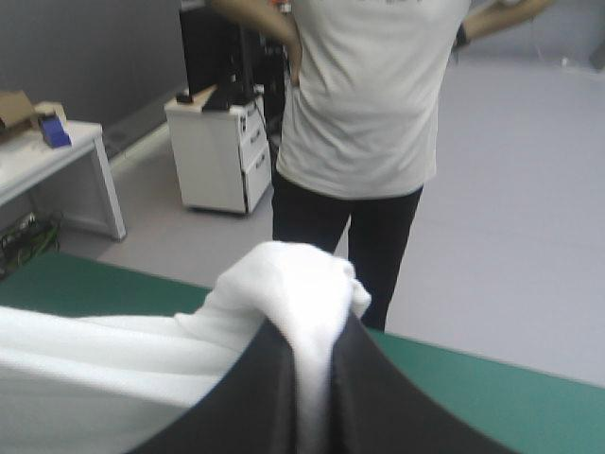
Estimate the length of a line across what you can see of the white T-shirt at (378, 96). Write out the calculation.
True size ≈ 33.7 cm
Edge pixels: (293, 88), (436, 102)
Apparent size = sqrt((436 - 293)^2 + (102 - 88)^2) = 144 px
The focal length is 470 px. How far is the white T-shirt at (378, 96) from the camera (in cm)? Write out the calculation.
Depth = focal length * true size / apparent size = 470 * 33.7 / 144 = 110.0 cm
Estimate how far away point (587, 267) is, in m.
2.010
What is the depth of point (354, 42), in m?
0.988
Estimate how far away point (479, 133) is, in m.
3.161
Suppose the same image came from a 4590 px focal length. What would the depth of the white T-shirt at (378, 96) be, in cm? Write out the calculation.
Depth = focal length * true size / apparent size = 4590 * 33.7 / 144 = 1074.2 cm
